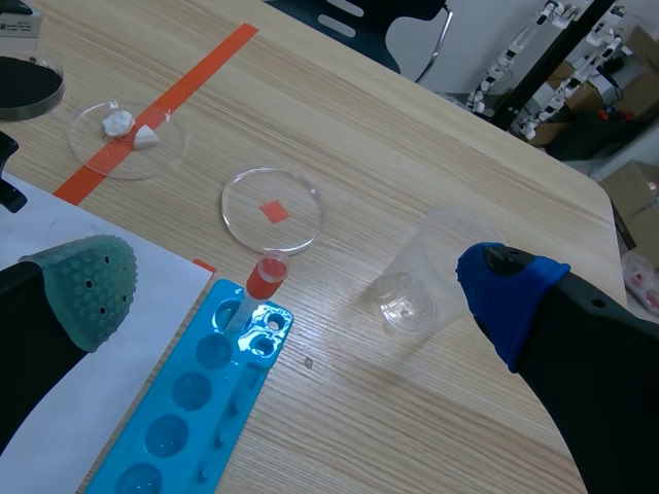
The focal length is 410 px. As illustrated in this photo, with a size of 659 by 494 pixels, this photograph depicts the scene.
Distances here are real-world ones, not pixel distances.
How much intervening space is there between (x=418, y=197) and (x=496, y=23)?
4.510 ft

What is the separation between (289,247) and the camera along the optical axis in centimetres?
34.2

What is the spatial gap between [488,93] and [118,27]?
1.586m

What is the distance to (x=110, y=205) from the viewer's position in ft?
1.015

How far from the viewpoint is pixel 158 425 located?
7.31 inches

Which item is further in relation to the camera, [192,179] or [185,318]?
[192,179]

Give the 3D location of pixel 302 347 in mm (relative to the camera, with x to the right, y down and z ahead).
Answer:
(-25, 77, 301)

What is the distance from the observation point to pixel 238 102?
1.348ft

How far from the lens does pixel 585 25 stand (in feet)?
4.489

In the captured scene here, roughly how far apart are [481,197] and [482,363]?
0.198 m

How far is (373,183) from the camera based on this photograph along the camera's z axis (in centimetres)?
41.4

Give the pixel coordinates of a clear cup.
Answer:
(412, 278)

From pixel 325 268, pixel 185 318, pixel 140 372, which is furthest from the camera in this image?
pixel 325 268

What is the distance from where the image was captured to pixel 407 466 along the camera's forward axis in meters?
0.281

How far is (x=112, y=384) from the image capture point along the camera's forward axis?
24.9 cm

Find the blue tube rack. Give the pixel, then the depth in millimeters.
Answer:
(185, 401), 196 millimeters

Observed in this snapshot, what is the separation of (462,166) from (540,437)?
294 mm

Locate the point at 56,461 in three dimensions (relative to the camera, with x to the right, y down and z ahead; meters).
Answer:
(-0.156, 0.121, 0.221)

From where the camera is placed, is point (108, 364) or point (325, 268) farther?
point (325, 268)
